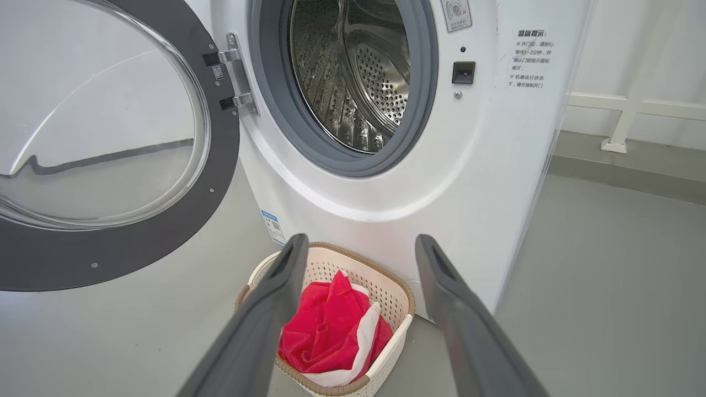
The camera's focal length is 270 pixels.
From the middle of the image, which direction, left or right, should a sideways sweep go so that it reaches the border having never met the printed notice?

left

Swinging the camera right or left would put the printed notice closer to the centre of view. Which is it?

right

